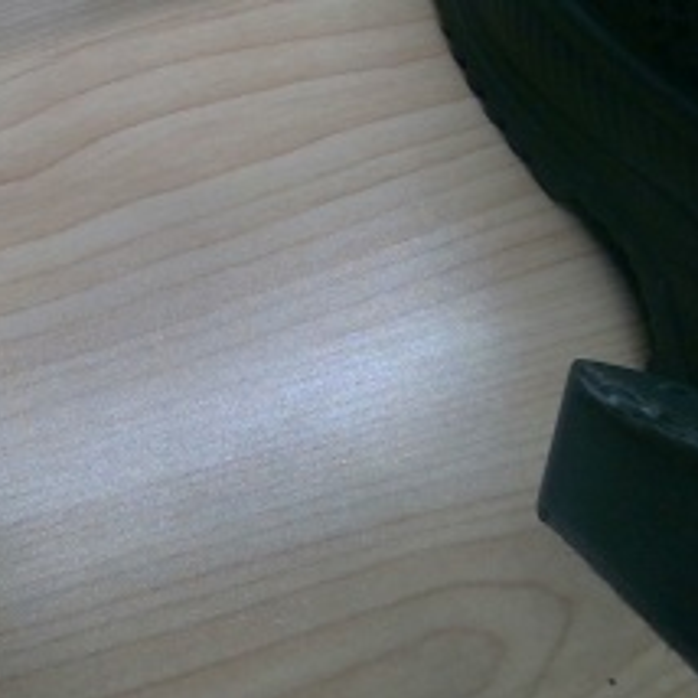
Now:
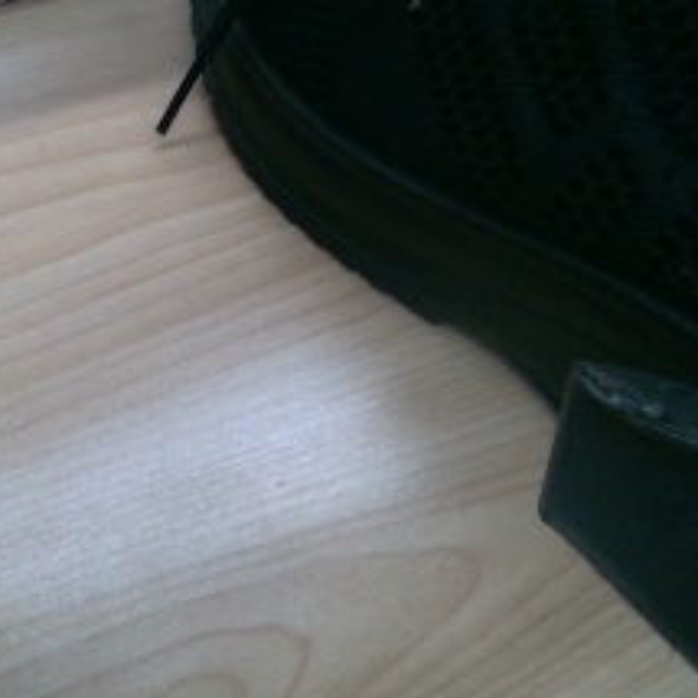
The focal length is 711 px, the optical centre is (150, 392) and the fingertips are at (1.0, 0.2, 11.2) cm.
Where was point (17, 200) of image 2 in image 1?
[219, 88]
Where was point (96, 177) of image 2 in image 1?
[304, 67]
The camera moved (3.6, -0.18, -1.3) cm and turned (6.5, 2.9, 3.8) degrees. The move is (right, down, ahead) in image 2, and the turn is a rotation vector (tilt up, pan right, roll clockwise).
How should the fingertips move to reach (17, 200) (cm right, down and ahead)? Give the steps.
Match in image 1: (219, 88)
Lens distortion: small
Corrected for the turn = (219, 88) rotated by (-6.5, -2.9, -3.8) degrees = (164, 178)
Disparity in x = 164 - 17 = 147 px
Pixels from centre = 164 - 150 = 14 px
Depth = (focal length × move right - pixels from centre × move ahead) / disparity = (711 × 3.6 - 14 × (-1.3)) / 147 = (2559.6 - (-18.2)) / 147 = 2577.8 / 147 = 17.5 cm
Right of the camera = (x - centre x) × depth / focal length = (17 - 150) × 17.5 / 711 = -3.3 cm
Down from the camera = (y - centre y) × depth / focal length = (200 - 392) × 17.5 / 711 = -4.7 cm
Offset = (right, down, depth) - fingertips = (-3.3, -4.7, 17.5) - (1.0, 0.2, 11.2) = (-4.3, -4.9, 6.3) cm
Would the fingertips close on that exact spot? no
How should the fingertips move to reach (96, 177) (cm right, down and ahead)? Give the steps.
Match in image 1: (304, 67)
Lens distortion: small
Corrected for the turn = (304, 67) rotated by (-6.5, -2.9, -3.8) degrees = (243, 155)
Disparity in x = 243 - 96 = 147 px
Pixels from centre = 243 - 150 = 93 px
Depth = (focal length × move right - pixels from centre × move ahead) / disparity = (711 × 3.6 - 93 × (-1.3)) / 147 = (2559.6 - (-120.9)) / 147 = 2680.5 / 147 = 18.2 cm
Right of the camera = (x - centre x) × depth / focal length = (96 - 150) × 18.2 / 711 = -1.4 cm
Down from the camera = (y - centre y) × depth / focal length = (177 - 392) × 18.2 / 711 = -5.5 cm
Offset = (right, down, depth) - fingertips = (-1.4, -5.5, 18.2) - (1.0, 0.2, 11.2) = (-2.4, -5.7, 7.0) cm
Would the fingertips close on that exact spot? no
